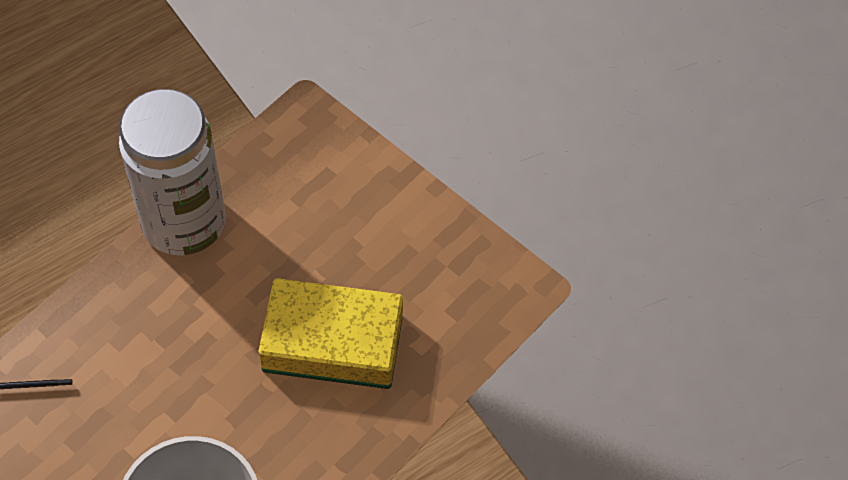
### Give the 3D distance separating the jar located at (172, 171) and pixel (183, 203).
approx. 3.9 cm

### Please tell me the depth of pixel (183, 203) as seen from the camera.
approx. 116.0 cm

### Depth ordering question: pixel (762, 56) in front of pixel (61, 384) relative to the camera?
no

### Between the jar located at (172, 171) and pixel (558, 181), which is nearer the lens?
the jar located at (172, 171)

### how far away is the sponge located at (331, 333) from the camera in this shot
approx. 116.2 cm

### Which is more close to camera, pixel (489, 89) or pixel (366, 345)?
pixel (366, 345)

